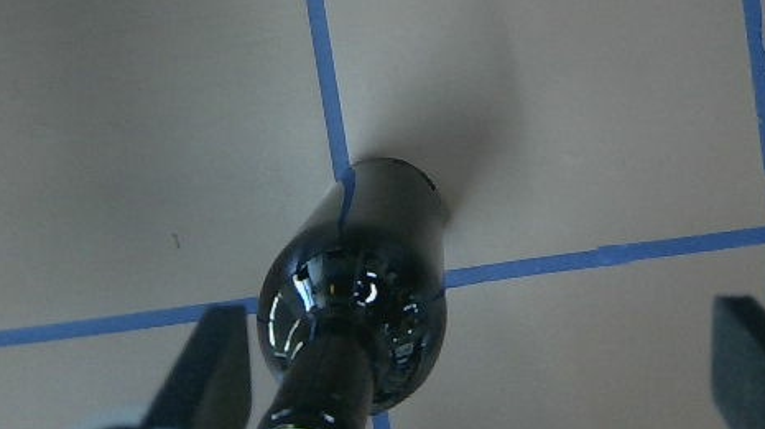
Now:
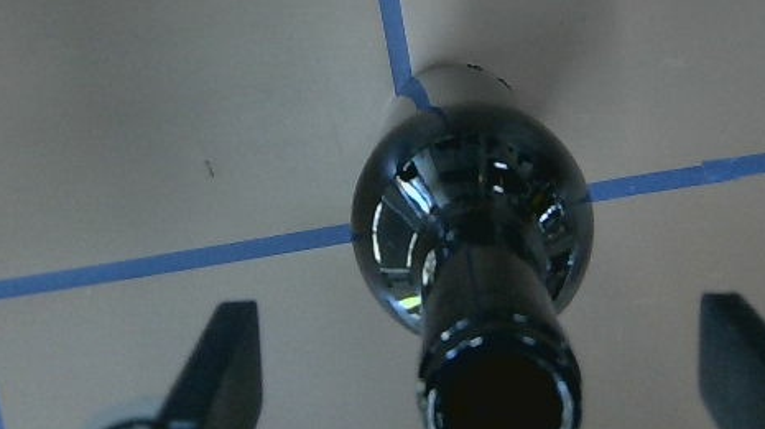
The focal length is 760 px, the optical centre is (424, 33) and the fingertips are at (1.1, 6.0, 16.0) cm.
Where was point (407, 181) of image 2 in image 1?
[300, 281]
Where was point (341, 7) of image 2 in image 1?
[290, 106]
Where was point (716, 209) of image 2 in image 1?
[609, 288]
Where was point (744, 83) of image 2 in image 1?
[634, 179]
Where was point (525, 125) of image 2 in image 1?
[398, 243]
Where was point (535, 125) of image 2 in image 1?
[406, 241]
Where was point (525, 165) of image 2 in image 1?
[391, 274]
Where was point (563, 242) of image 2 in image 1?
[418, 331]
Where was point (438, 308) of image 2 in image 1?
[279, 395]
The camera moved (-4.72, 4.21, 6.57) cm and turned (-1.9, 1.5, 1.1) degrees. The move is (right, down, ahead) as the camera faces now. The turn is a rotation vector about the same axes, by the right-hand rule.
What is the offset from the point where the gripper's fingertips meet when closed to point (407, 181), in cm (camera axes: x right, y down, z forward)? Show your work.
Same point in image 1: (300, 281)
Lens distortion: small
With the camera's turn undone = (300, 281) rotated by (1.9, -1.5, -1.1) degrees = (285, 257)
Shift in x = 285 - 407 = -122 px
Pixels from centre = 285 - 424 = -139 px
Depth = (focal length * move right - pixels from centre * move ahead) / shift = (760 * (-4.72) - (-139) * 6.57) / (-122) = (-3587.2 - (-913.23)) / (-122) = -2673.97 / (-122) = 21.9 cm
Right of the camera = (x - centre x) * depth / focal length = (407 - 424) * 21.9 / 760 = -0.5 cm
Down from the camera = (y - centre y) * depth / focal length = (181 - 33) * 21.9 / 760 = 4.3 cm
From the fingertips = (right, down, depth) - fingertips = (-0.5, 4.3, 21.9) - (1.1, 6.0, 16.0) = (-1.6, -1.7, 5.9) cm
Between the fingers? no
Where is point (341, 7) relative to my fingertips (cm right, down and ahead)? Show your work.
Same point in image 1: (290, 106)
Lens distortion: small
With the camera's turn undone = (290, 106) rotated by (1.9, -1.5, -1.1) degrees = (271, 84)
Shift in y = 84 - 7 = 77 px
Pixels from centre = 84 - 33 = 51 px
Depth = (focal length * move down - pixels from centre * move ahead) / shift = (760 * 4.21 - 51 * 6.57) / 77 = (3199.6 - 335.07) / 77 = 2864.53 / 77 = 37.2 cm
Right of the camera = (x - centre x) * depth / focal length = (341 - 424) * 37.2 / 760 = -4.1 cm
Down from the camera = (y - centre y) * depth / focal length = (7 - 33) * 37.2 / 760 = -1.3 cm
From the fingertips = (right, down, depth) - fingertips = (-4.1, -1.3, 37.2) - (1.1, 6.0, 16.0) = (-5.2, -7.3, 21.2) cm
Between the fingers? no
